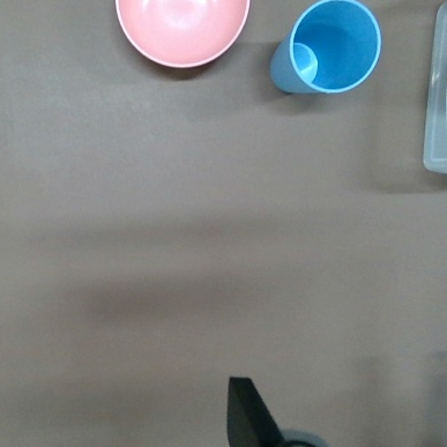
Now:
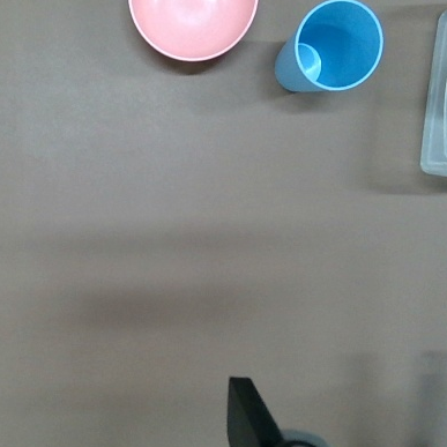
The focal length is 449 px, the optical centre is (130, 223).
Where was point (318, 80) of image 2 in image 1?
[314, 81]
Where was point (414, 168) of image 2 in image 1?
[417, 166]
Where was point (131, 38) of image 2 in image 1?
[120, 46]
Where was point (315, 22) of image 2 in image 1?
[310, 21]
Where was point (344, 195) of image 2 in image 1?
[346, 197]
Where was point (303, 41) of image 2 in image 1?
[298, 40]
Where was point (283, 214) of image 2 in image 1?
[284, 218]
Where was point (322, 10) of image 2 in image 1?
[317, 10]
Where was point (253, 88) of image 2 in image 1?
[248, 91]
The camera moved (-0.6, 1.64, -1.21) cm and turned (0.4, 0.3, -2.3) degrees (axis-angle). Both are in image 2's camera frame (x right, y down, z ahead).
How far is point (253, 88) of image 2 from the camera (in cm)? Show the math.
Same point in image 1: (248, 91)
Lens distortion: small
Corrected for the turn = (248, 91) rotated by (-0.4, -0.3, 2.3) degrees = (250, 99)
Shift in y = 99 − 88 = 11 px
Pixels from centre = 99 − 223 = -124 px
Depth = (focal length × move down − pixels from centre × move ahead) ÷ shift = (449 × 1.64 − (-124) × (-1.21)) ÷ 11 = (736.36 − 150.04) ÷ 11 = 586.32 ÷ 11 = 53.3 cm
